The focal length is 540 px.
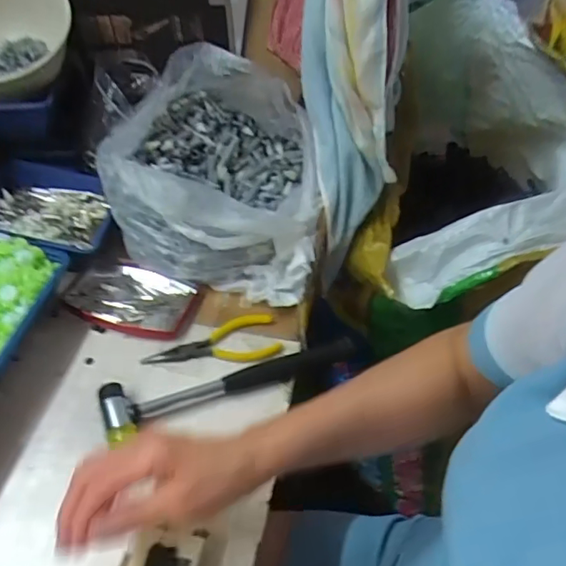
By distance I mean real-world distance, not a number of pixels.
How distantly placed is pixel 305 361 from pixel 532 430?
27.4 cm

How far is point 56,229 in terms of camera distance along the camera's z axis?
1.841ft

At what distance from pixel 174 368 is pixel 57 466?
0.406ft

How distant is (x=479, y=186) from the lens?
2.689 feet

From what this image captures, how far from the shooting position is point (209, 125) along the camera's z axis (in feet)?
2.02

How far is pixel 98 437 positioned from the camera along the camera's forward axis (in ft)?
1.48

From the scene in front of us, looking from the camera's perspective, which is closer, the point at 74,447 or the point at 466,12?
the point at 74,447

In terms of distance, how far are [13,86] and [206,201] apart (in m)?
0.24

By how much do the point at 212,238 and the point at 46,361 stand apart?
188mm

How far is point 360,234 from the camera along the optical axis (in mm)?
576

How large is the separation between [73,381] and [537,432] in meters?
0.38

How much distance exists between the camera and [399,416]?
381mm

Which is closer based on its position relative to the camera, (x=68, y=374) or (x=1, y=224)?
(x=68, y=374)

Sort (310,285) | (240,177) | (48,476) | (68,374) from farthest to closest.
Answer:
(240,177), (310,285), (68,374), (48,476)

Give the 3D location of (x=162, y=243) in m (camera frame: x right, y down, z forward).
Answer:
(-0.119, -0.039, 0.533)

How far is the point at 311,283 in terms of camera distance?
1.750ft

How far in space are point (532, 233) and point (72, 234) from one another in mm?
454

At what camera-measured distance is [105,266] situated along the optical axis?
570 millimetres

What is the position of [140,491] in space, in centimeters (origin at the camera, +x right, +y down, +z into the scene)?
(-8.3, 12.1, 31.4)

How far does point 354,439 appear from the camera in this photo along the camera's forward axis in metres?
0.38

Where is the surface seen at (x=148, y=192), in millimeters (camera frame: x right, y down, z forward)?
(-126, -85, 508)

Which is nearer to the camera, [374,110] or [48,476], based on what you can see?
[48,476]

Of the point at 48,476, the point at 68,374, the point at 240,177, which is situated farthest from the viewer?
the point at 240,177
